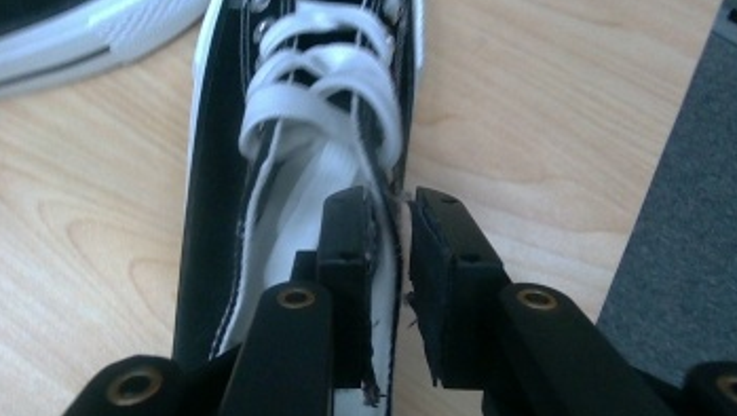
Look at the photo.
Using depth, how far is the spot at pixel <433, 117> from the spot at pixel <176, 319>? Roughly is fine. Spell it out.
fourteen centimetres
What's the depth to the spot at pixel <421, 172>? Roughly is fine. Spell it out.
twenty centimetres
Let me know whether the spot at pixel <710, 332> is farther from the camera than 200 centimetres.
no
Which has the larger depth value, the spot at pixel <176, 319> or the spot at pixel <345, 292>?
the spot at pixel <176, 319>
